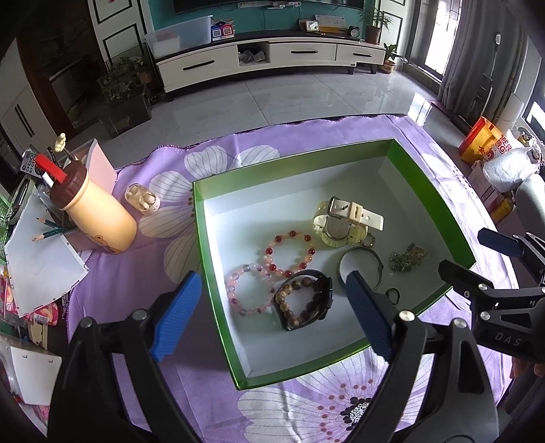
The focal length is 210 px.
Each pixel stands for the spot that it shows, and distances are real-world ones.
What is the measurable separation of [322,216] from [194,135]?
1.090 meters

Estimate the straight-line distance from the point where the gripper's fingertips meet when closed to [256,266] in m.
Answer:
0.106

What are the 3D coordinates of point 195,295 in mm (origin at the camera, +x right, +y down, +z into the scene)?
(-43, 44, 104)

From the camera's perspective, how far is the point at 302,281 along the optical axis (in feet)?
0.722

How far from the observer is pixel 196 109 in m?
1.239

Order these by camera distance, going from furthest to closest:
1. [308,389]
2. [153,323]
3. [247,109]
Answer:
[247,109], [308,389], [153,323]

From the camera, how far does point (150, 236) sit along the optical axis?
0.854 feet

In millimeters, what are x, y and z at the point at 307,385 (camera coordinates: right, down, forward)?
(36, 178, 165)

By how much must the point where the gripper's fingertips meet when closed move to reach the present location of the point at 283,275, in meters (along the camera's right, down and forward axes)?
(0.013, 0.032, 0.098)

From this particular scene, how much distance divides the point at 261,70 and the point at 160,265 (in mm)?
1691

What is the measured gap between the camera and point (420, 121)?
1.190m

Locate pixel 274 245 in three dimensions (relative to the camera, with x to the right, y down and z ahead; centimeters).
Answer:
(0.2, 3.5, 24.8)

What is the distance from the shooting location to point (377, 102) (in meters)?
1.284

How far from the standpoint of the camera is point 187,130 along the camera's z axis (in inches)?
44.04

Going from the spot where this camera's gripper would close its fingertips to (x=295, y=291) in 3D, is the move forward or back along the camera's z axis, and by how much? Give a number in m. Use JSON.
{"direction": "forward", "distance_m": 0.086}

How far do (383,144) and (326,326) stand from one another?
0.245m

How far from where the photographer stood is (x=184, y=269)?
0.235 meters

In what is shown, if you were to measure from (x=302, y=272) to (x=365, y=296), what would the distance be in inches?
5.11

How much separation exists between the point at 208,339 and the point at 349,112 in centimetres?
139.6

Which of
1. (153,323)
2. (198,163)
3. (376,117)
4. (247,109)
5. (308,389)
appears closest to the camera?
(153,323)

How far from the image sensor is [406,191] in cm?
25.5

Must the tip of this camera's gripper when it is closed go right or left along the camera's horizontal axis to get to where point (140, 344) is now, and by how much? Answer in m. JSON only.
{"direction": "left", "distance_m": 0.047}

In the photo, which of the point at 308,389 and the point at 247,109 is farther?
the point at 247,109

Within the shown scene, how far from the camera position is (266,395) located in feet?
0.522

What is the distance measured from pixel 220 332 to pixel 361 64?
241.6 cm

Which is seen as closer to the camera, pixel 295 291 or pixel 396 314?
pixel 396 314
